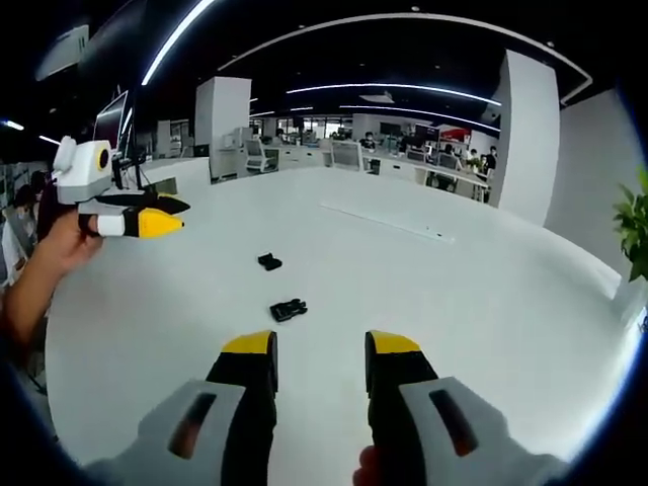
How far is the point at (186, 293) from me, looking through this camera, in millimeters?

The camera is 198 millimeters from the point at (186, 293).

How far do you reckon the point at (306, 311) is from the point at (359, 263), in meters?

Around 0.110 meters.

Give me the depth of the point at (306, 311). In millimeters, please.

The point at (306, 311) sits about 191 millimeters away.

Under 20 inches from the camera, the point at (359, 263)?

Yep.

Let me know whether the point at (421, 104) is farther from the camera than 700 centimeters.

Nope.

